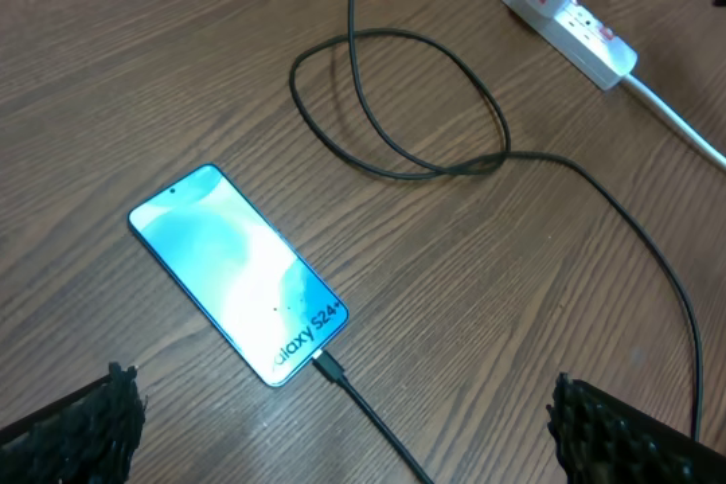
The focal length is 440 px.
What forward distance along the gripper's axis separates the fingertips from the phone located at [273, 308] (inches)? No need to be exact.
7 inches or so.
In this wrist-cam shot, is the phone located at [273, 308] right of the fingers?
No.
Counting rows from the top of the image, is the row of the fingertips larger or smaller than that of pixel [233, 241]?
The row number is larger for the fingertips.
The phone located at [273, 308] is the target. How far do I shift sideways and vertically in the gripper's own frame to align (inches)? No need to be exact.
Move 2 inches left and 4 inches down.
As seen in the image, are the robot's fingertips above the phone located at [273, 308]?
No.
